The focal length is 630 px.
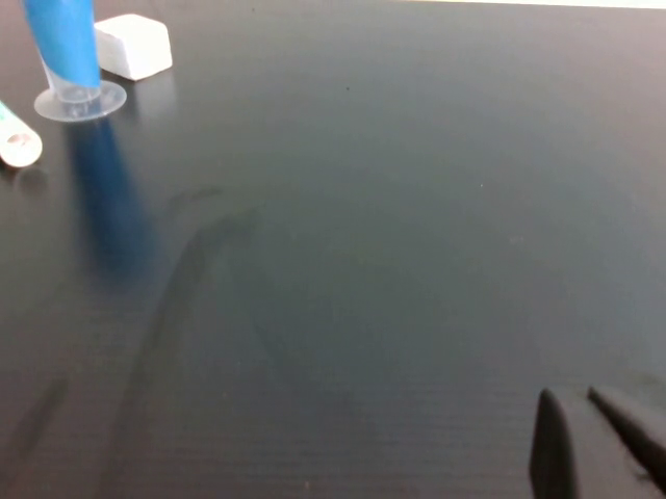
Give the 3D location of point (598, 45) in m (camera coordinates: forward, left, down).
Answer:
(0.444, -0.192, -0.149)

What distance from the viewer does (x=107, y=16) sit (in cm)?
45.6

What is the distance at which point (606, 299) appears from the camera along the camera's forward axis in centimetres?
25.1

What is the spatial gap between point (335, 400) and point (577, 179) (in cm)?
18.3

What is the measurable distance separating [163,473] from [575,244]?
0.193 metres

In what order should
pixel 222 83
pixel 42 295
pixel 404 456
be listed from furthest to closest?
pixel 222 83
pixel 42 295
pixel 404 456

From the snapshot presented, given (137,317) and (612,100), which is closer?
(137,317)

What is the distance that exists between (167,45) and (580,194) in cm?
25.6

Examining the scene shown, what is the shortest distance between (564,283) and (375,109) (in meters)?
0.158

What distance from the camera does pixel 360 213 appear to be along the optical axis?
28.7 cm

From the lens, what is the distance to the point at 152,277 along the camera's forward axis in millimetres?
250

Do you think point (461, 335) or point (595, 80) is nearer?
point (461, 335)

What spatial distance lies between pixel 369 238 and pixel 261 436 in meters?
0.107

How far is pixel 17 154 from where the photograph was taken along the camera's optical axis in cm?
30.5

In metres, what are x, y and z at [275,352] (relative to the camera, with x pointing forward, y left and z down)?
(0.223, 0.018, 0.034)

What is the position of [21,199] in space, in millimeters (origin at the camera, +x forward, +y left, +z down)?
(285, 136, -26)

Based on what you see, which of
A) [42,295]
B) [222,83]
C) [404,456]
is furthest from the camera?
[222,83]

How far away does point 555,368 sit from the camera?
223 mm

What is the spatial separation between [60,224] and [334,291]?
12.3 centimetres

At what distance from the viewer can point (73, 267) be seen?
0.828 feet

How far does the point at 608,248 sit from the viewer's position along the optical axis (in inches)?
10.81

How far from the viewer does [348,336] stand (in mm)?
230
